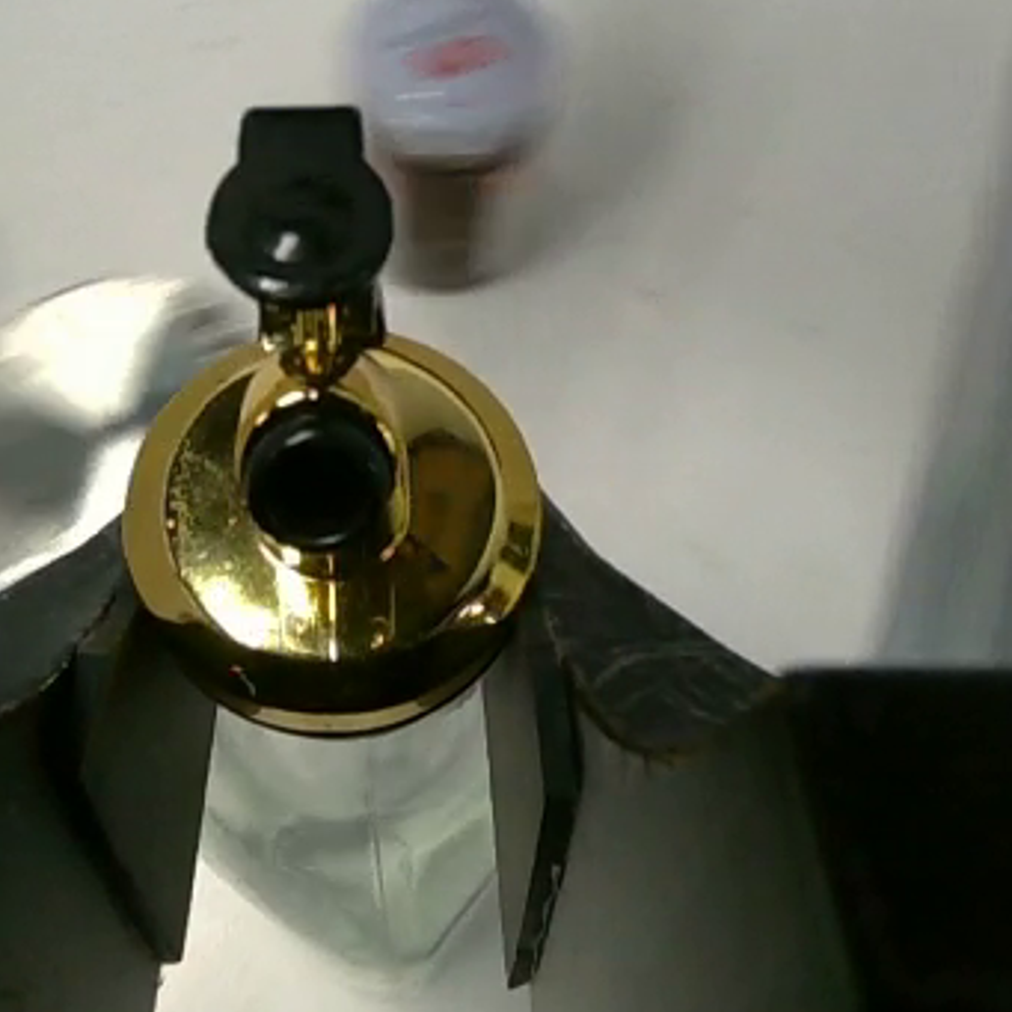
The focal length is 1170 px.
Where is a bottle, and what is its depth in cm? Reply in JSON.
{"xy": [336, 508], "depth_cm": 10.3}
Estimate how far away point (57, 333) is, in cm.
23.2
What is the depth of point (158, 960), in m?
0.10
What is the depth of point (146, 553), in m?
0.11
